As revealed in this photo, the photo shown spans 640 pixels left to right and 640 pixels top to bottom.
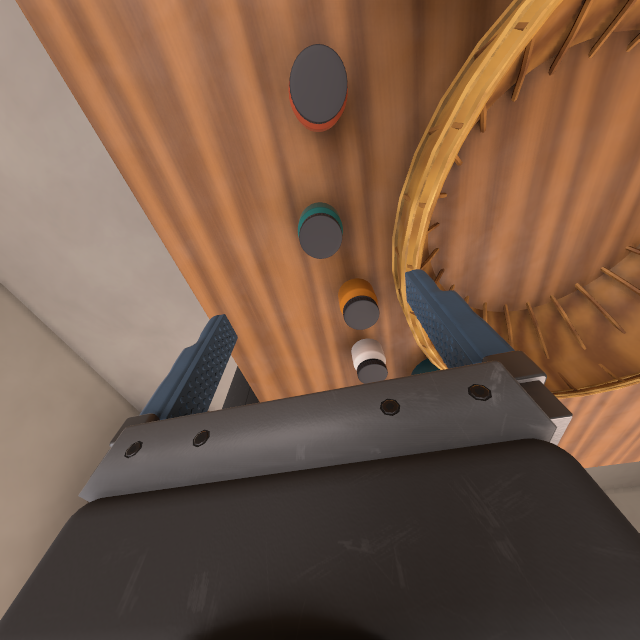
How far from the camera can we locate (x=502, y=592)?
3.3 cm

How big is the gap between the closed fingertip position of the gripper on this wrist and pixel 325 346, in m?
0.30

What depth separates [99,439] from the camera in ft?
4.75

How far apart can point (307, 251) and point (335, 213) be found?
56 mm

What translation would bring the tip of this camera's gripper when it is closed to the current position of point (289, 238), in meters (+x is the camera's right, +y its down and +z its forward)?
(-0.039, -0.104, 0.186)

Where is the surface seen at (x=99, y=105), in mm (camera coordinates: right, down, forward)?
(-231, -225, 260)

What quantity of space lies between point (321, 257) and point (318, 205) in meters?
0.06

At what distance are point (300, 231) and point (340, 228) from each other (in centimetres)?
4.5

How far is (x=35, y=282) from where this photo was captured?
1.18 meters

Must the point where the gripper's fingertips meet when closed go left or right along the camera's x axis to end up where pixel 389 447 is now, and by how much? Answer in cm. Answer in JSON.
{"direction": "right", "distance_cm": 1.8}

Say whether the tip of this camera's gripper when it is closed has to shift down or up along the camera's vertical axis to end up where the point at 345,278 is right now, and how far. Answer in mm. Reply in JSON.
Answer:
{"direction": "up", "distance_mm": 55}

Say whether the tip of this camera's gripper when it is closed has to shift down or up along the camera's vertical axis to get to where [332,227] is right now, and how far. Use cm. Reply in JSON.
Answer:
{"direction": "up", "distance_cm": 9.4}

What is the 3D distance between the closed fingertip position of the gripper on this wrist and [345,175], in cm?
22.4

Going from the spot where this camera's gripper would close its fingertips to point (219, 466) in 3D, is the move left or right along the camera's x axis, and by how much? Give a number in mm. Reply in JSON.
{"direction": "left", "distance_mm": 21}

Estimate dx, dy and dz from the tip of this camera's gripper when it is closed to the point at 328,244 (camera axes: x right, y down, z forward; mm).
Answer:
(13, -79, 131)

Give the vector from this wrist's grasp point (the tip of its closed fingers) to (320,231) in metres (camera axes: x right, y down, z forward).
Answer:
(0.004, -0.091, 0.122)

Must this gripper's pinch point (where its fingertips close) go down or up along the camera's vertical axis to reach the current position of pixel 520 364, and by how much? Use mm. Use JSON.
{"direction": "down", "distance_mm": 21}

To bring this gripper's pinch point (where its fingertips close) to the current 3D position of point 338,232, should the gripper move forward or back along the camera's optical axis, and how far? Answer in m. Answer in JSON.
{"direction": "forward", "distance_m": 0.123}

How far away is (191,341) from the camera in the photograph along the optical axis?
1391 millimetres

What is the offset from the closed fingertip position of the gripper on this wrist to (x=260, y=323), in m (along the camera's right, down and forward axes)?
(-0.097, 0.014, 0.265)
